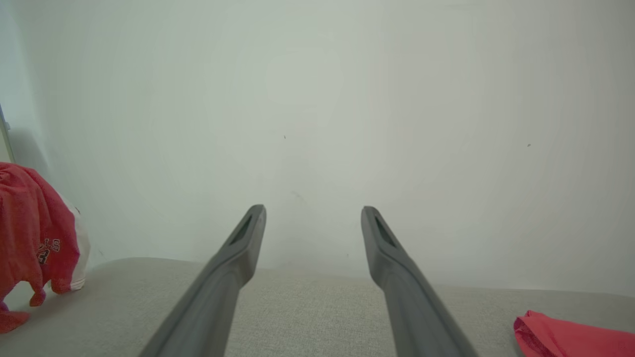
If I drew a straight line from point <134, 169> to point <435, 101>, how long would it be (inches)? 36.7 inches
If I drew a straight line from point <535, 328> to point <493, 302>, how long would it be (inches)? 4.3 inches
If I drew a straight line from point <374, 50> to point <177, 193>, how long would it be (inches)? 28.2 inches
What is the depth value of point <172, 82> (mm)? 695 millimetres
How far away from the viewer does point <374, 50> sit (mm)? 545 millimetres
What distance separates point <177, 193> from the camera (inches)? 31.0 inches
